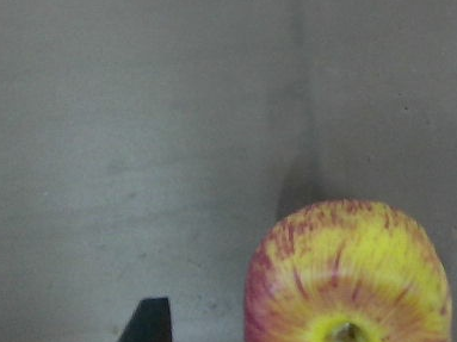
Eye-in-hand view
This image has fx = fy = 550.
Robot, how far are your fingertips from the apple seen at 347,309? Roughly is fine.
~1 cm.
